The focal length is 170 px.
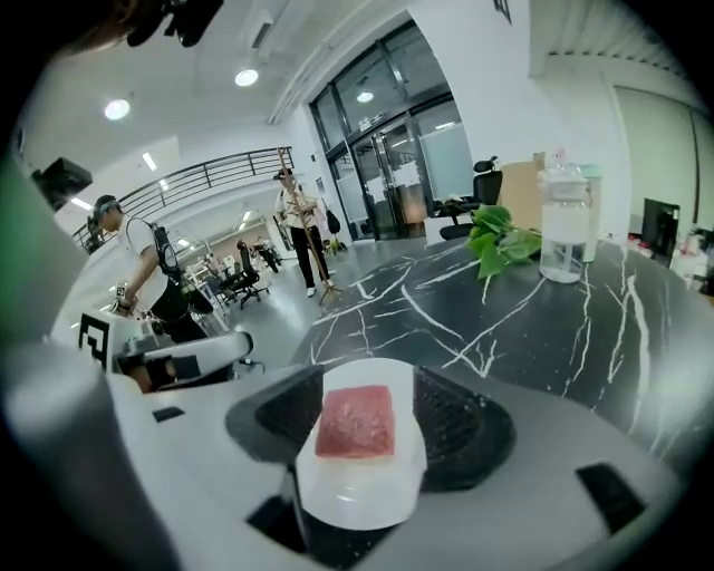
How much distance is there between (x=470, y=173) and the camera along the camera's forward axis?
2294mm

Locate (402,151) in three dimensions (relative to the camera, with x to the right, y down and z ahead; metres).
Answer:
(0.842, -2.753, 2.919)

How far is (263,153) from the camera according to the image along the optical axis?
11.506ft

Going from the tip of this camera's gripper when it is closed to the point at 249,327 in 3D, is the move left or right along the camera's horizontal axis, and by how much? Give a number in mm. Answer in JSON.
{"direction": "left", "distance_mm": 1565}

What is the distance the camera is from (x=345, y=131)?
10.645 ft

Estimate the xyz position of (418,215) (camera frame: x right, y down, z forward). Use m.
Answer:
(1.260, -1.495, 3.454)

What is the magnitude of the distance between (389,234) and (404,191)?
1147 millimetres

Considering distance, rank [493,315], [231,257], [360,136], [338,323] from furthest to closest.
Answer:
1. [231,257]
2. [360,136]
3. [338,323]
4. [493,315]

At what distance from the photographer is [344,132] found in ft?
10.69

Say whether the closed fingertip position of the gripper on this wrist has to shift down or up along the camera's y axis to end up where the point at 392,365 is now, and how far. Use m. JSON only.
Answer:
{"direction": "down", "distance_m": 0.036}

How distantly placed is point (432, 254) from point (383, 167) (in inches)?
152.50

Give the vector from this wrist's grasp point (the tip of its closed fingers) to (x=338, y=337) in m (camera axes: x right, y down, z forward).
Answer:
(-0.029, 0.031, 0.150)

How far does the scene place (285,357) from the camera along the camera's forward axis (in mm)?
1353

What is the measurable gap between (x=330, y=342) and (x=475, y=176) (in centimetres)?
227.6

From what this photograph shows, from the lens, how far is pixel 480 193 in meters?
1.50

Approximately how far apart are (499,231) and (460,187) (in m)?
3.03

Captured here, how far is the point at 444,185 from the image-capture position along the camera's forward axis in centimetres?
273.9

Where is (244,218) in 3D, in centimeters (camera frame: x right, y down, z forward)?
(-321.5, -181.5, 393.9)

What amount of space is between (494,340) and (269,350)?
5.941 ft

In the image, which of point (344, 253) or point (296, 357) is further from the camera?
point (344, 253)

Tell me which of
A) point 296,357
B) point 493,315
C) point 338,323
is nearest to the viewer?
point 493,315

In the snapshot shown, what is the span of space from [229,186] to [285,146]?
201.6cm

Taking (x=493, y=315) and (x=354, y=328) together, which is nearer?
(x=493, y=315)

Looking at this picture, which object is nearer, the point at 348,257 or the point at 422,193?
the point at 422,193

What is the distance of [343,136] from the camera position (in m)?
3.36

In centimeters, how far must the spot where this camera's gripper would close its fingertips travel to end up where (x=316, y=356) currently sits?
14.7

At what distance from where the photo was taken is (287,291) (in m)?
2.94
